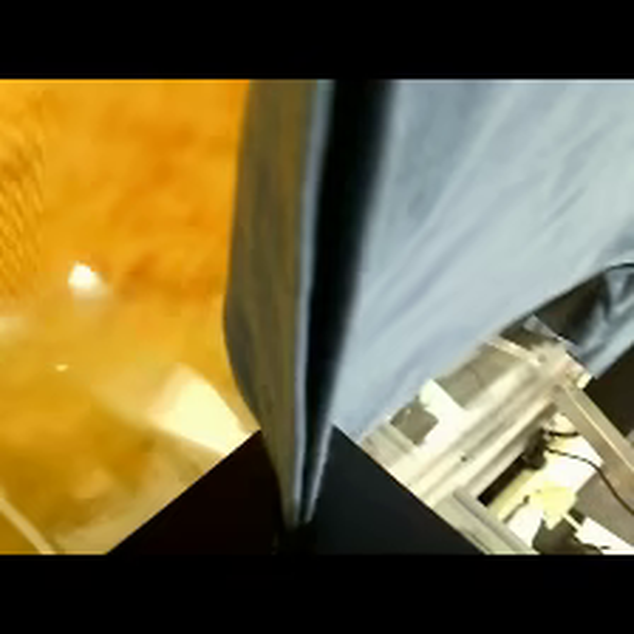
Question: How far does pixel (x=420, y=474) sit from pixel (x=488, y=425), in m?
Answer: 0.097 m

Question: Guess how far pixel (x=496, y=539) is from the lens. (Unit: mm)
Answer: 464 mm

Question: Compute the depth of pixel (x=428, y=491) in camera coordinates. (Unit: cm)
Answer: 47.2 cm

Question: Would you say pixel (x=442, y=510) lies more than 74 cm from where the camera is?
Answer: no

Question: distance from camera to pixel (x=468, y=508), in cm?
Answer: 47.5 cm

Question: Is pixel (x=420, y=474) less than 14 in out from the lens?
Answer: no

